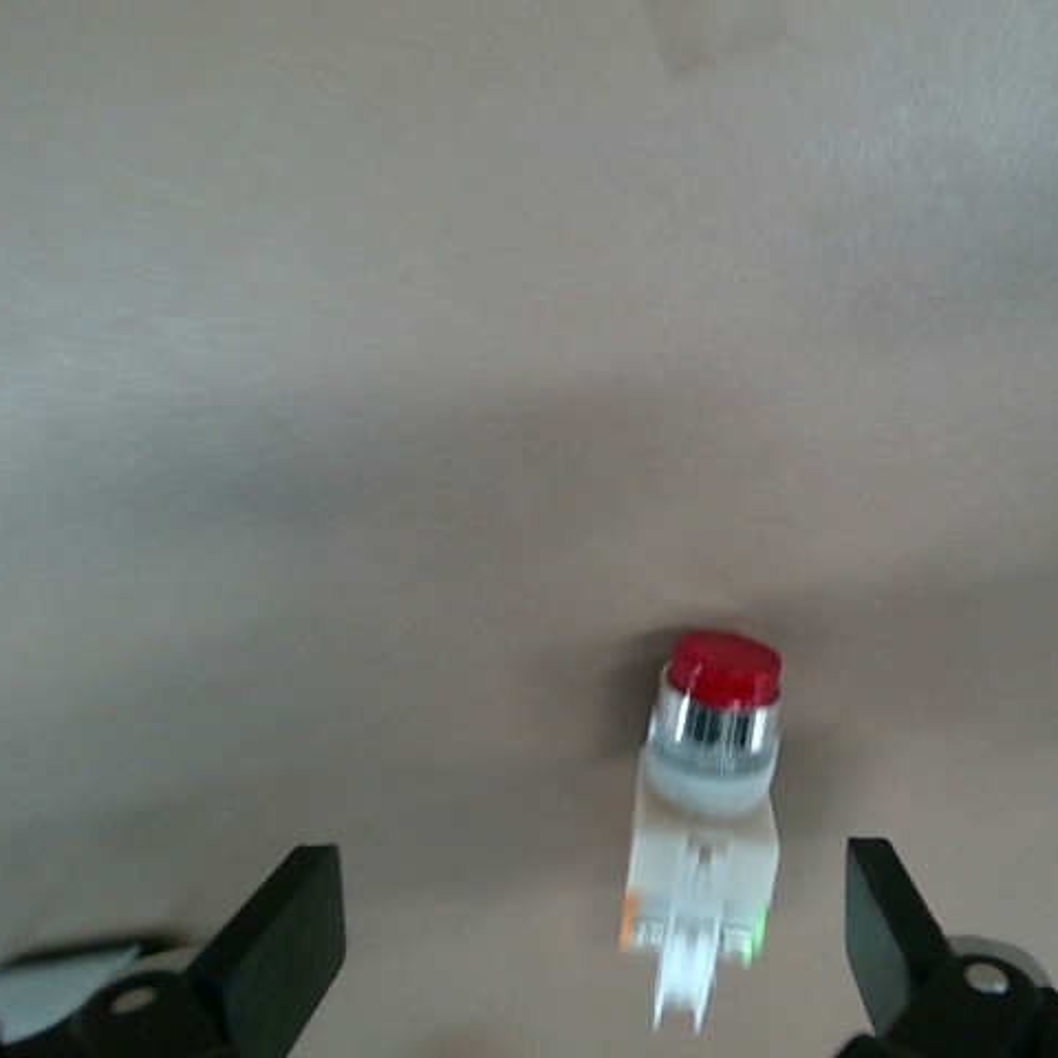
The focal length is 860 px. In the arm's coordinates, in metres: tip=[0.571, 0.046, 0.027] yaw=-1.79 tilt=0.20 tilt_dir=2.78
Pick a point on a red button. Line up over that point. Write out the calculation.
Red button: pixel (708, 827)
Going straight down, the gripper lands at: (613, 751)
Error right in the image ≈ 0.021 m
Error up in the image ≈ -0.003 m
Image right, in the arm's axes = (cos(yaw), sin(yaw)) = (cos(-1.79), sin(-1.79)) = (-0.217, -0.976)
Image up, in the arm's axes = (-sin(yaw), cos(yaw)) = (0.976, -0.217)
Move = error right × image right + error up × image up = 0.021 × (-0.217, -0.976) + (-0.003) × (0.976, -0.217) = (-0.007, -0.020) m
Goal = tip + move = (0.571, 0.046) + (-0.007, -0.020) = (0.564, 0.026) m
Distance to move = √((-0.007)² + (-0.020)²) = 0.021 m
Lined up to begin with (within 0.02 m)? 0.021 ≥ 0.02, so no
